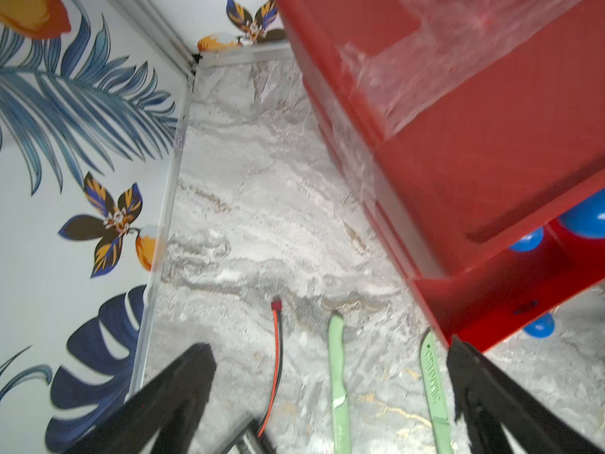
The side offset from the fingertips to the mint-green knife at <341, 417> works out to 1 cm right.
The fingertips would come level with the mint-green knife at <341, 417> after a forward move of 11 cm.
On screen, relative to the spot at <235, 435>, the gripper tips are higher.
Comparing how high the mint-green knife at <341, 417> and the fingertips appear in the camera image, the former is lower.
